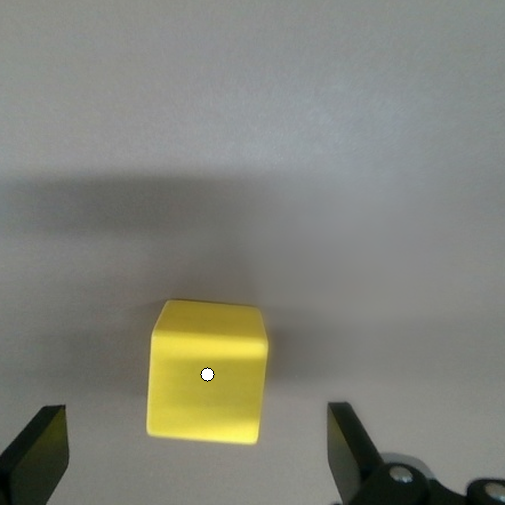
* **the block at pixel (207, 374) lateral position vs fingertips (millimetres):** right 3
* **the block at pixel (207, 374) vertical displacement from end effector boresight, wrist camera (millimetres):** up 3
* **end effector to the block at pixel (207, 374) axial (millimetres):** 29
